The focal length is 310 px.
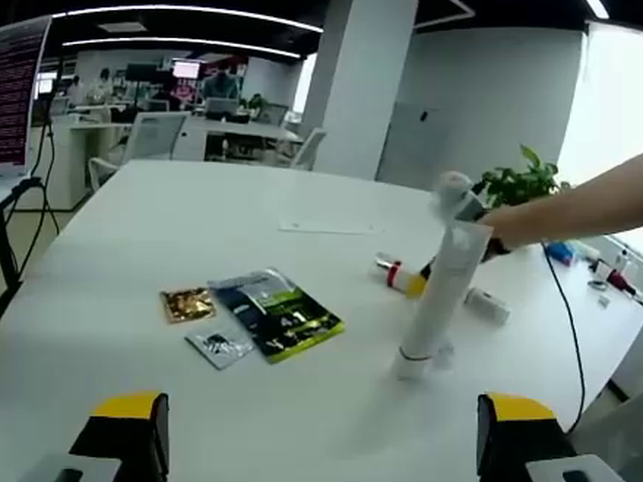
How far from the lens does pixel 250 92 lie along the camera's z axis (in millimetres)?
5794

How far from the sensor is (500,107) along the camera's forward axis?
97.87 inches

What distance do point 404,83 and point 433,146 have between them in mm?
1223

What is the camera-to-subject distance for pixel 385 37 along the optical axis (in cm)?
265.5

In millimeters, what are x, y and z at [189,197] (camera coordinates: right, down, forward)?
(-322, -108, 703)

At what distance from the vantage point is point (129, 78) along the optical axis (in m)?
4.361

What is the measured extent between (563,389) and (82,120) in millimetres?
3151

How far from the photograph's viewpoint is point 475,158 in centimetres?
280.0

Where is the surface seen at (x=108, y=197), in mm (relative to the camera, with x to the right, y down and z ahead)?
(-513, -111, 615)

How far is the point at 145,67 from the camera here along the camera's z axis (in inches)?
171.51

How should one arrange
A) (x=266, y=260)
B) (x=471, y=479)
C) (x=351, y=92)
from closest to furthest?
(x=471, y=479)
(x=266, y=260)
(x=351, y=92)

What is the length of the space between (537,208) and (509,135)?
2.737 meters

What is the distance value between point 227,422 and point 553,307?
2.390 feet

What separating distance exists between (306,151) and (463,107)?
80.51 inches

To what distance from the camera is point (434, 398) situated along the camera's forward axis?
297 millimetres

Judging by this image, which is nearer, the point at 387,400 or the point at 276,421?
the point at 276,421

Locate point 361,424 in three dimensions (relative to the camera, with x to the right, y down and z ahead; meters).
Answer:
(0.038, 0.173, 0.254)

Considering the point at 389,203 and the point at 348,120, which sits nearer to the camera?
the point at 389,203

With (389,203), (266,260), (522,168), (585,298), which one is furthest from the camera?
(522,168)

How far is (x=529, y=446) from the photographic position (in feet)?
0.196

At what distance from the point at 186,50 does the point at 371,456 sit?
23.016 ft

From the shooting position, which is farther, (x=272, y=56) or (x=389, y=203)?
(x=272, y=56)

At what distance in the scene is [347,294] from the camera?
1.523 feet
